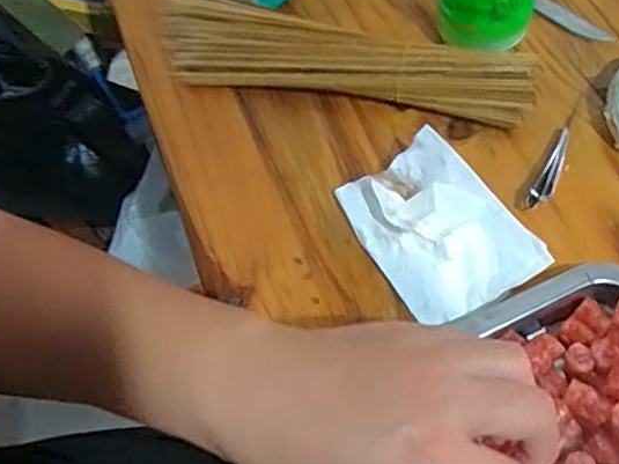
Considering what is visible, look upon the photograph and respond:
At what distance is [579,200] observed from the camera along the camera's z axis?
0.389 meters

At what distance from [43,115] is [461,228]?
1.513 ft

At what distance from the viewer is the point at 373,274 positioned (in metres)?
0.378

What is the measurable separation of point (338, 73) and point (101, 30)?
1.593ft

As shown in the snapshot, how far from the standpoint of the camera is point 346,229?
400 mm

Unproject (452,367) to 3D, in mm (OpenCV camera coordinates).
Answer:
(59, 54, 262)

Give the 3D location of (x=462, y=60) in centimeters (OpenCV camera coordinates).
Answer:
(10.0, -11.2, 40.4)

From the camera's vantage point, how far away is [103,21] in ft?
2.620

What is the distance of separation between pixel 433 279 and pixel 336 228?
7.2 cm

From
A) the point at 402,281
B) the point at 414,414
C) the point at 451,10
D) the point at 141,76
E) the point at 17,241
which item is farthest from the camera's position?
the point at 141,76

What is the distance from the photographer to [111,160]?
76.9 centimetres

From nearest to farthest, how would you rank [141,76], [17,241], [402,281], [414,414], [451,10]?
[414,414], [17,241], [402,281], [451,10], [141,76]

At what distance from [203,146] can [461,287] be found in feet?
0.659

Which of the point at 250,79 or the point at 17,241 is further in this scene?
the point at 250,79

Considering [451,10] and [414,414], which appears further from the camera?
[451,10]

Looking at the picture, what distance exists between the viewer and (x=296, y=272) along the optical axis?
39.4 cm

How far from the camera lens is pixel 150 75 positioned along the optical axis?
1.546 feet

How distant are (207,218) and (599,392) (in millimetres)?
251

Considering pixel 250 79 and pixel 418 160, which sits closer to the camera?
pixel 418 160

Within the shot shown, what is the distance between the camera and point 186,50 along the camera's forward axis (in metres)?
0.459

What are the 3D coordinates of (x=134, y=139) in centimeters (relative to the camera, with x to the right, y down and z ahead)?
(-19.7, -10.9, 76.3)

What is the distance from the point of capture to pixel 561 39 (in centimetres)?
44.9

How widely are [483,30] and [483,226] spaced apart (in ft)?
0.462
